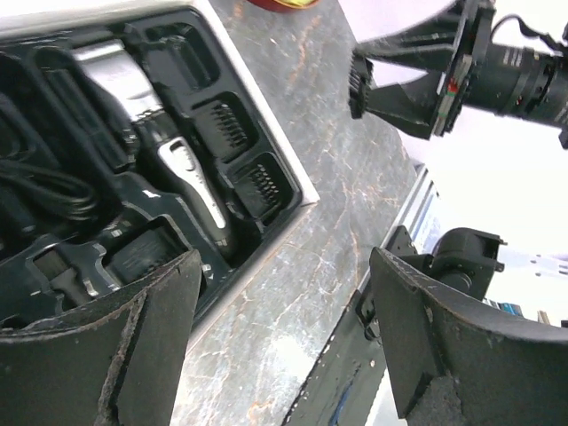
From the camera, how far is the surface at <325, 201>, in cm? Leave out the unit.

45.0

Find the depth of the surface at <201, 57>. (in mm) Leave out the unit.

290

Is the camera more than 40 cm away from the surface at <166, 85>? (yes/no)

no

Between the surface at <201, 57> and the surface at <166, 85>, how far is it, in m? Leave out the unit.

0.047

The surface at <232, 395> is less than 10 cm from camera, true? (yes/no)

no

